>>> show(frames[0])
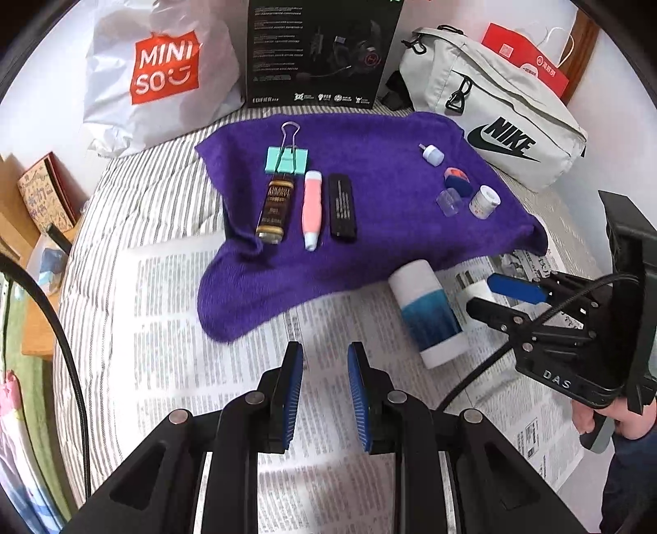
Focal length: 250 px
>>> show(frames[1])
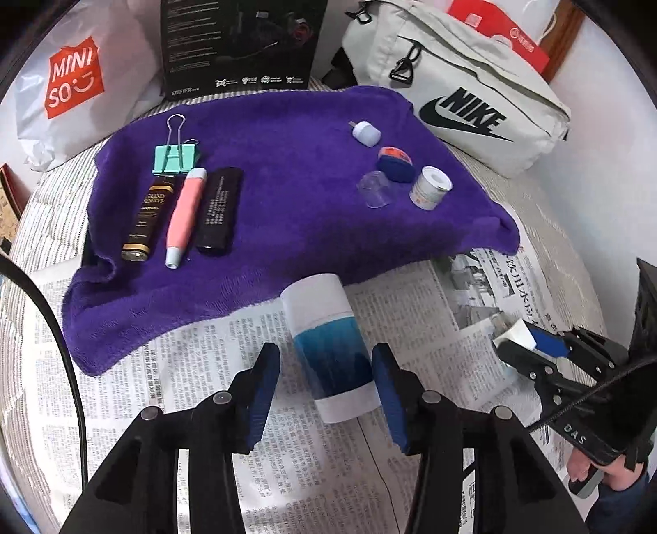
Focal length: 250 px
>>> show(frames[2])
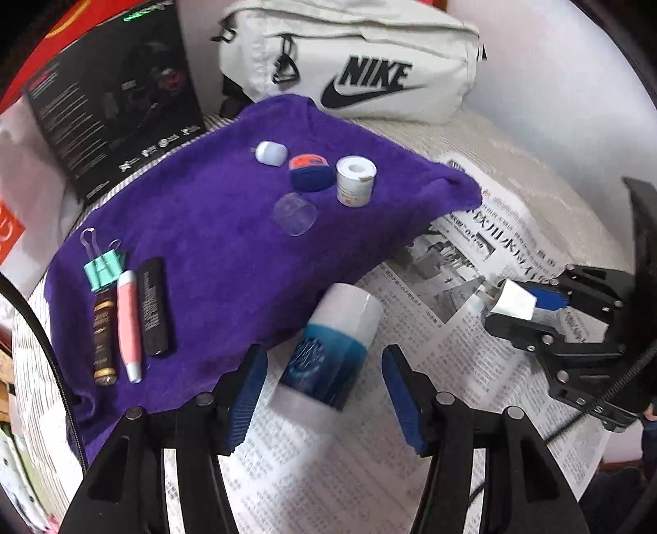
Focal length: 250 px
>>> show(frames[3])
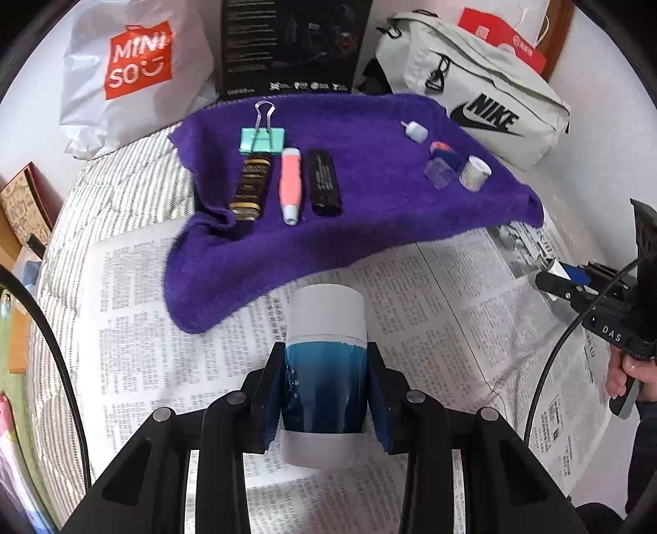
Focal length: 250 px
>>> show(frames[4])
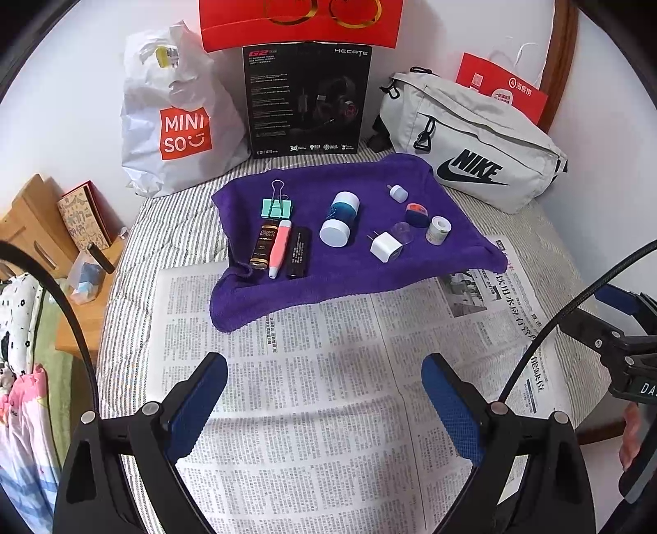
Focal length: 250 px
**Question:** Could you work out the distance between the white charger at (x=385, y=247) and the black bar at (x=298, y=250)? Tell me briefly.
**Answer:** ~0.104 m

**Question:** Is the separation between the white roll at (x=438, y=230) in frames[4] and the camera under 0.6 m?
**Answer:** Yes.

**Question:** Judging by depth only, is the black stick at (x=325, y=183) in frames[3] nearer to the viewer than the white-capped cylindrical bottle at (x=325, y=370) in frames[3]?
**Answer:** No.

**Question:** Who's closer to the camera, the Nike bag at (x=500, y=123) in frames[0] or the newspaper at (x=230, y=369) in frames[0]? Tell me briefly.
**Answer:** Should be the newspaper.

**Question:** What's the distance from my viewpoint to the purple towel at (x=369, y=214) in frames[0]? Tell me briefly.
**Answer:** Estimated at 0.227 m.

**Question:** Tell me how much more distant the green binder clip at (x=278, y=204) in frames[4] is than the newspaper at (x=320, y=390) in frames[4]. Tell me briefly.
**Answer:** The green binder clip at (x=278, y=204) in frames[4] is farther by 0.108 m.

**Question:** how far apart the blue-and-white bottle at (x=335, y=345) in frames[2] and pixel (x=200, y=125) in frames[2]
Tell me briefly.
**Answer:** Close to 0.344 m.

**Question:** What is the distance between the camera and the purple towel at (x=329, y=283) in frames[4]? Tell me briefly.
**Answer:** Around 0.262 m.

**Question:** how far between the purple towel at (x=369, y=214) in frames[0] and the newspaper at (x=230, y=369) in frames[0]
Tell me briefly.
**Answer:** Around 0.178 m.

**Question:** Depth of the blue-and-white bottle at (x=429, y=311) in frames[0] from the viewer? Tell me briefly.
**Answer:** That's 0.167 m.

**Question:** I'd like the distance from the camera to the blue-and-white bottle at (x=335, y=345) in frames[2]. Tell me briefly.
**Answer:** Depth: 0.116 m.

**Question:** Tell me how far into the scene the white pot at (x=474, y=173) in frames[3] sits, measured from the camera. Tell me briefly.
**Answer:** The depth is 0.216 m.

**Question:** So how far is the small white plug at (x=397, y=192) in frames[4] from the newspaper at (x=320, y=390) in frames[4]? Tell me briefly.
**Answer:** Just about 0.304 m.

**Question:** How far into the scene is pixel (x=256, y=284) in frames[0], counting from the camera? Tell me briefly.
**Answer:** That's 0.150 m.

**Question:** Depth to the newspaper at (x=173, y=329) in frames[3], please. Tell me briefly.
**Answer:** 0.134 m, roughly.

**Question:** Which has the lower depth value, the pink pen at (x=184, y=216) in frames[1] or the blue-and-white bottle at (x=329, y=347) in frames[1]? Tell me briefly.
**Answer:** Should be the blue-and-white bottle.

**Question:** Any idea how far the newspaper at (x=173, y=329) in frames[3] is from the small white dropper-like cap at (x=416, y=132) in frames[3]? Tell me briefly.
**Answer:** Approximately 0.323 m.

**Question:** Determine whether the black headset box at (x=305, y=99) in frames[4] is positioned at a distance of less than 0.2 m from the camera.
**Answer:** No.

